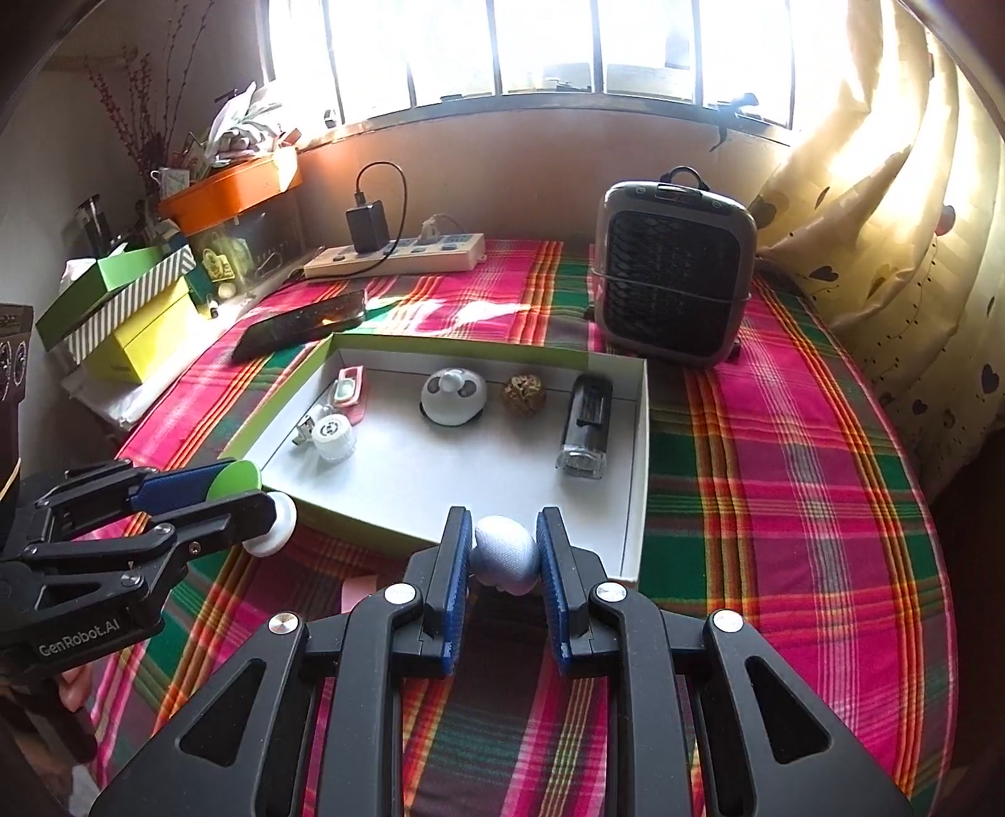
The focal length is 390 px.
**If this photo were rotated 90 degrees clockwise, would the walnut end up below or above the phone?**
below

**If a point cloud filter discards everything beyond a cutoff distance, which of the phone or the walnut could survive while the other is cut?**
the walnut

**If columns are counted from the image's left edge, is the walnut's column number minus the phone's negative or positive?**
positive

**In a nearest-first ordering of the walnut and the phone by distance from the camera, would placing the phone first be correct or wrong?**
wrong

